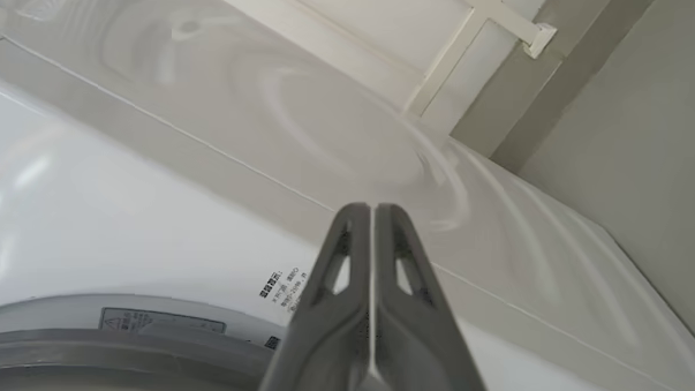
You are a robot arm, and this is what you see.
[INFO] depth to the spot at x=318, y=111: 480 mm
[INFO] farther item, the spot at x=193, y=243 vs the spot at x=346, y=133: the spot at x=346, y=133
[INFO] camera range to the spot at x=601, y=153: 964 mm
